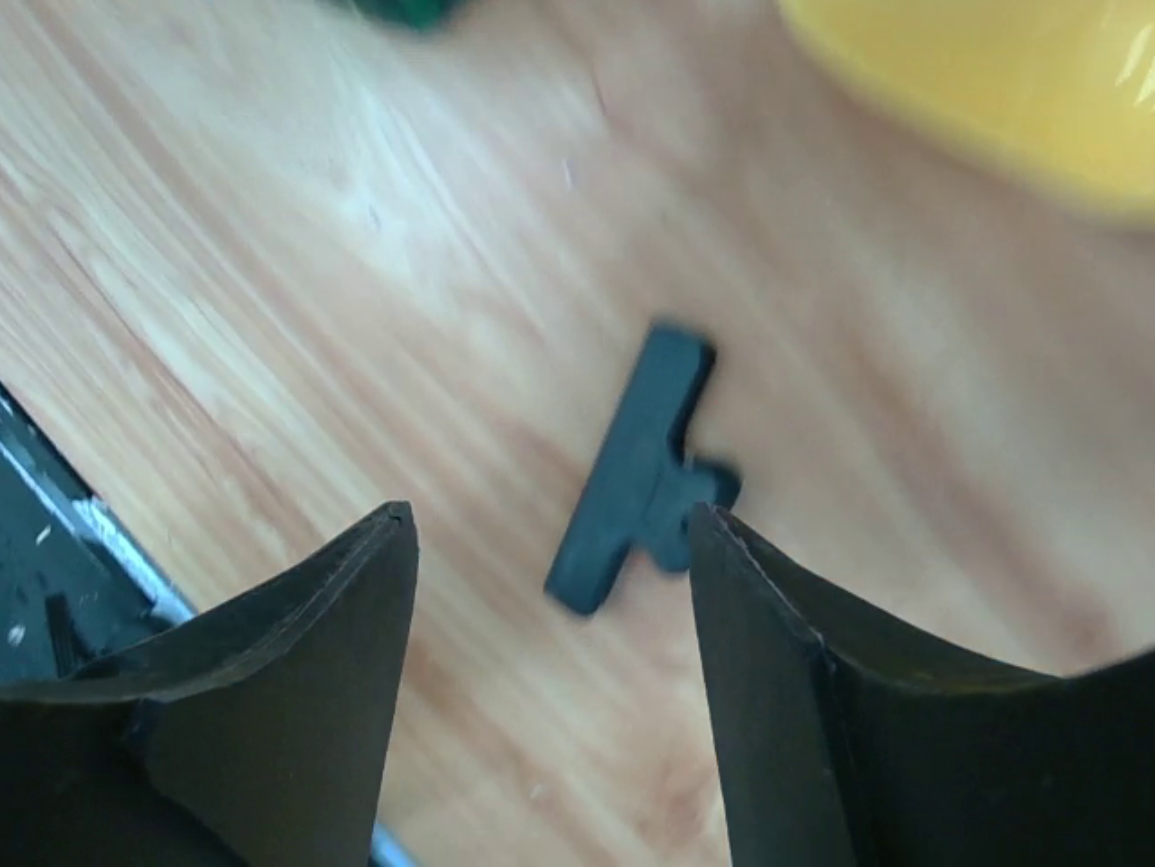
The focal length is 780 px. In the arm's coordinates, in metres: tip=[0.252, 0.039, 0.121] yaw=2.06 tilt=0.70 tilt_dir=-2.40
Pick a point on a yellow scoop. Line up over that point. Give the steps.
Yellow scoop: at (1141, 103)
Going straight down, the gripper lands at: (604, 420)
Offset right in the image: about 0.129 m
Offset up in the image: about 0.083 m
Image right, in the arm's axes = (cos(yaw), sin(yaw)) = (cos(2.06), sin(2.06)) = (-0.470, 0.883)
Image up, in the arm's axes = (-sin(yaw), cos(yaw)) = (-0.883, -0.470)
Move = offset right * image right + offset up * image up = 0.129 * (-0.470, 0.883) + 0.083 * (-0.883, -0.470) = (-0.134, 0.075) m
New position = tip + move = (0.252, 0.039) + (-0.134, 0.075) = (0.118, 0.114) m
Distance to move = sqrt((-0.134)^2 + 0.075^2) = 0.154 m
Lined up to begin with (within 0.02 m)? 0.154 >= 0.02, so no
